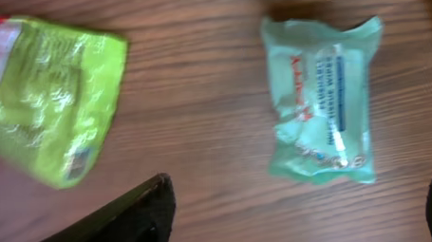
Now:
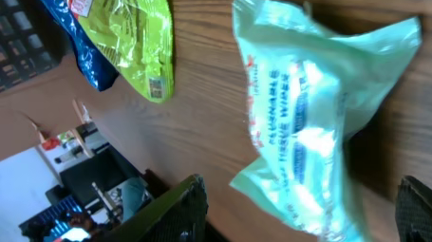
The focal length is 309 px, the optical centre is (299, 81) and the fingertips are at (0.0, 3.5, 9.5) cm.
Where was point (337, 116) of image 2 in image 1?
[363, 73]
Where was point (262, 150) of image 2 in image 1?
[309, 122]
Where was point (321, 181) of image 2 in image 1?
[359, 121]
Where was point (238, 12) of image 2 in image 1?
[269, 31]
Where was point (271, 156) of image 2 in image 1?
[318, 121]
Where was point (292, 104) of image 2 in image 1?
[335, 74]
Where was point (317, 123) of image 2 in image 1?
[352, 81]
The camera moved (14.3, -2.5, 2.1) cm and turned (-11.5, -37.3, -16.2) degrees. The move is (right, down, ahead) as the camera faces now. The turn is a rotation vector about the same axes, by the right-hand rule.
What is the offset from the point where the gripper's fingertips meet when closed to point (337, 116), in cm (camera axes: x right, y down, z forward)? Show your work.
In image 1: (363, 73)
Lens distortion: small
Corrected for the turn = (363, 73) rotated by (11.5, 37.3, 16.2) degrees = (669, 56)
Shift in x = 669 - 337 = 332 px
Pixels from centre = 669 - 299 = 370 px
Depth = (focal length * move right - pixels from centre * move ahead) / shift = (309 * 14.3 - 370 * 2.1) / 332 = (4418.7 - 777) / 332 = 3641.7 / 332 = 11.0 cm
Right of the camera = (x - centre x) * depth / focal length = (337 - 299) * 11.0 / 309 = 1.4 cm
Down from the camera = (y - centre y) * depth / focal length = (116 - 81) * 11.0 / 309 = 1.2 cm
From the fingertips = (right, down, depth) - fingertips = (1.4, 1.2, 11.0) - (0.0, 3.5, 9.5) = (1.4, -2.3, 1.5) cm
Would closing now pinch that exact spot? no
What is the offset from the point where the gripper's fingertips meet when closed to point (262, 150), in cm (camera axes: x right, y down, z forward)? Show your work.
In image 1: (309, 122)
Lens distortion: small
Corrected for the turn = (309, 122) rotated by (11.5, 37.3, 16.2) degrees = (539, 97)
Shift in x = 539 - 262 = 277 px
Pixels from centre = 539 - 299 = 240 px
Depth = (focal length * move right - pixels from centre * move ahead) / shift = (309 * 14.3 - 240 * 2.1) / 277 = (4418.7 - 504) / 277 = 3914.7 / 277 = 14.1 cm
Right of the camera = (x - centre x) * depth / focal length = (262 - 299) * 14.1 / 309 = -1.7 cm
Down from the camera = (y - centre y) * depth / focal length = (150 - 81) * 14.1 / 309 = 3.1 cm
From the fingertips = (right, down, depth) - fingertips = (-1.7, 3.1, 14.1) - (0.0, 3.5, 9.5) = (-1.7, -0.4, 4.6) cm
Would closing now pinch that exact spot? no
